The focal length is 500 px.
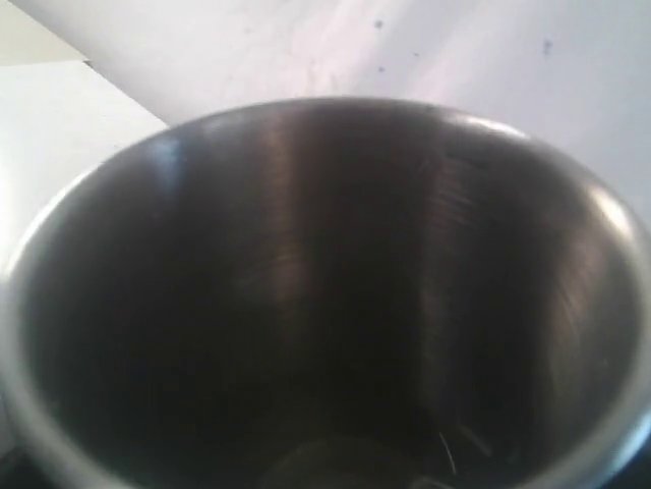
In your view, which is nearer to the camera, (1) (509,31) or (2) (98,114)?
(1) (509,31)

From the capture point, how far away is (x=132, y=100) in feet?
2.98

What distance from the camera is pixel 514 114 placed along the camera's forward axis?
45.0 cm

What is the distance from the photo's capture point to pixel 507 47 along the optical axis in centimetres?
43.5

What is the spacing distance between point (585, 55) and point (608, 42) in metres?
0.02

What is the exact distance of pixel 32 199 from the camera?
609 millimetres

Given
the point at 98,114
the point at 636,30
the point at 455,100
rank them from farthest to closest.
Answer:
the point at 98,114
the point at 455,100
the point at 636,30

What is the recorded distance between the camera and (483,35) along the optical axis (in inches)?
17.63

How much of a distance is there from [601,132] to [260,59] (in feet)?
1.38

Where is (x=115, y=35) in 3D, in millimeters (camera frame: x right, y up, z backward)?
(-376, 335, -912)

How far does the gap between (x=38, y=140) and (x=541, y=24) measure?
2.236 ft

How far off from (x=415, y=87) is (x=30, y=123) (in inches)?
24.08

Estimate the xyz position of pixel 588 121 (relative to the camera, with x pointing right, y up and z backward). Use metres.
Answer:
(0.214, 0.080, -0.409)

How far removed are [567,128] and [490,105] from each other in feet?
0.23

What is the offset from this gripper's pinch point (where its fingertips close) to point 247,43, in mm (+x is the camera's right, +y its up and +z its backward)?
(-103, 270, -548)

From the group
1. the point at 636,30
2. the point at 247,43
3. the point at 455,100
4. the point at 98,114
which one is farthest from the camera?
the point at 98,114

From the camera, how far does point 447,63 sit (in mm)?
482

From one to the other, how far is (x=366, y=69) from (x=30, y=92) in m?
0.66

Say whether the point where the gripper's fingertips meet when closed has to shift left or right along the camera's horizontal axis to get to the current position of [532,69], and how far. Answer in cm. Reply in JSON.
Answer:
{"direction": "right", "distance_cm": 17.5}

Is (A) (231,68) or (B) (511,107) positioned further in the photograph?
(A) (231,68)

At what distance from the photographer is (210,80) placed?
2.467 ft

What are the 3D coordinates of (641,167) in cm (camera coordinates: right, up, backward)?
(24.6, 4.1, -39.2)

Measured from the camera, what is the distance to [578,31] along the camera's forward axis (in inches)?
15.44

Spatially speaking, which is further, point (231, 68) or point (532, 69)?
point (231, 68)

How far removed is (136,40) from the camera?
86.1 centimetres

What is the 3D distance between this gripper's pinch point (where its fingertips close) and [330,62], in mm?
508
